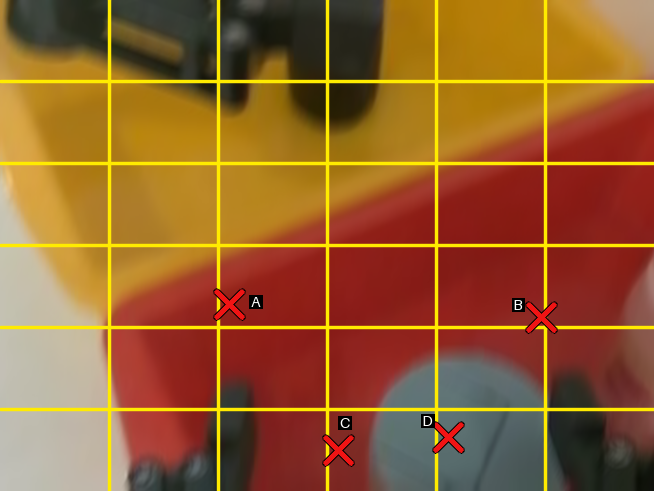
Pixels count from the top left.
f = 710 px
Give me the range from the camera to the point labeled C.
25.9 centimetres

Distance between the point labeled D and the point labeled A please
8.6 centimetres

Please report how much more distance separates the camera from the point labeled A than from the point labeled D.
5.2 centimetres

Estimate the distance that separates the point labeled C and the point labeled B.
10.2 centimetres

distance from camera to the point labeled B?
29.3 centimetres

